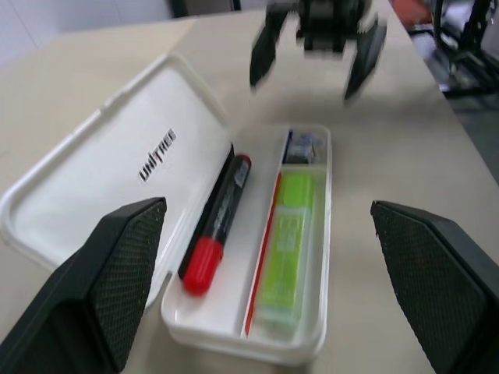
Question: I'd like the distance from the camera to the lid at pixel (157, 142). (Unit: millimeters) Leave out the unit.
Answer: 224

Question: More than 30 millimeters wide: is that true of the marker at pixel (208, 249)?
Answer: no

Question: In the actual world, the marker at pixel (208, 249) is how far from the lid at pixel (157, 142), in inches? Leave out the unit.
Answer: 3.5

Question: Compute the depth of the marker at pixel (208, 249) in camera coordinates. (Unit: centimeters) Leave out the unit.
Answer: 19.9

